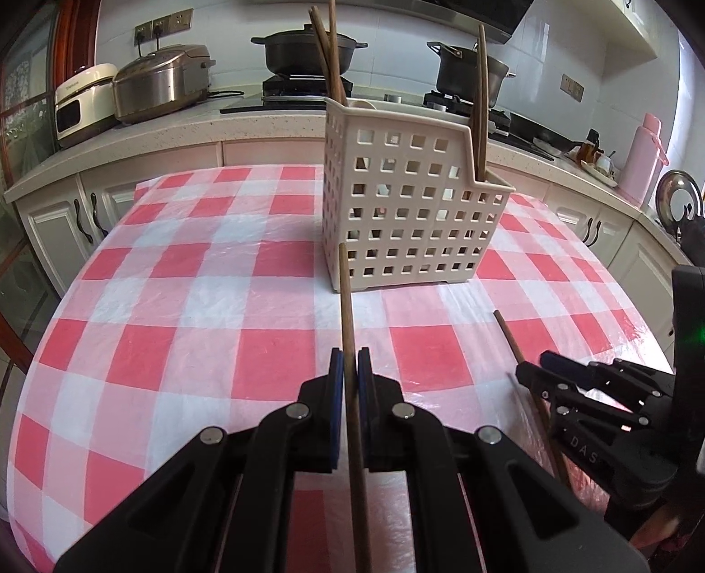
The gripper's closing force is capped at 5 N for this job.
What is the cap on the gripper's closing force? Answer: 5 N
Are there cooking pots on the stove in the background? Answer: Yes, there are.
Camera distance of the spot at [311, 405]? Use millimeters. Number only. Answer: 80
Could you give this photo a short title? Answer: Robot gripper at a kitchen table
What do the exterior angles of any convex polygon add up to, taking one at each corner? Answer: They always add up to 360 degrees.
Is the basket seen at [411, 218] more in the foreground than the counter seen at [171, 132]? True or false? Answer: True.
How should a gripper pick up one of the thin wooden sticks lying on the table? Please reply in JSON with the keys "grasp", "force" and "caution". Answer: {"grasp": "close the jaws across the stick near its middle", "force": "light but firm", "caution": "keep it from rolling or catching on the tablecloth"}
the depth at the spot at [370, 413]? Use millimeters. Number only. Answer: 75
